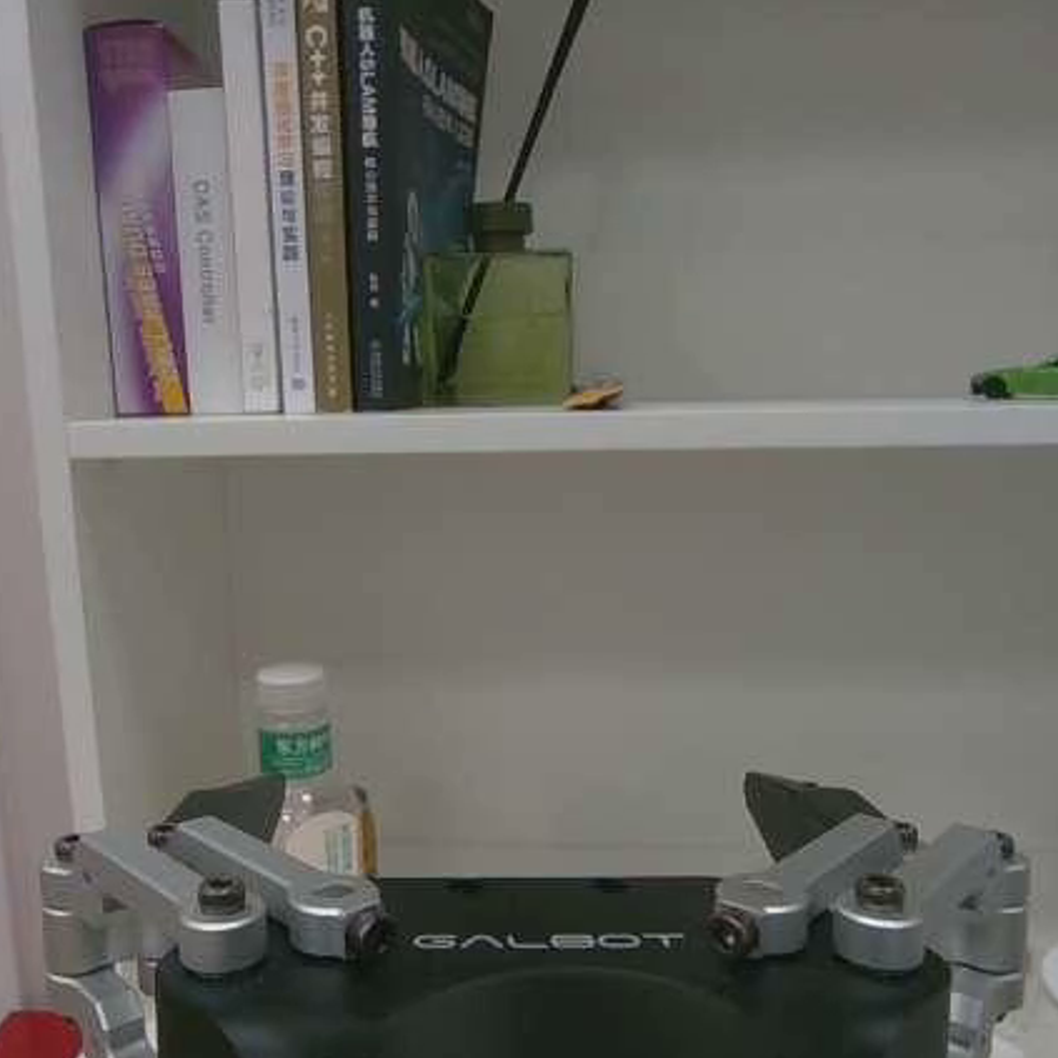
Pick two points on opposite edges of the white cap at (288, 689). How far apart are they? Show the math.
Actual size: about 3.6 cm
Edges: (258, 689), (326, 689)
Size in the image = 326 - 258 = 68 px
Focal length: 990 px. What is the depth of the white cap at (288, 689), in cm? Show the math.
Depth = focal length * actual size / size in the image = 990 * 3.6 / 68 = 52.4 cm
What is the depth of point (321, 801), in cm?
54.6
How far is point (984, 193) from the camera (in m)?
0.654
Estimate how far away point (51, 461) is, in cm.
49.0
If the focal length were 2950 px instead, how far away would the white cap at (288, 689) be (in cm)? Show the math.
Depth = focal length * actual size / size in the image = 2950 * 3.6 / 68 = 156.2 cm
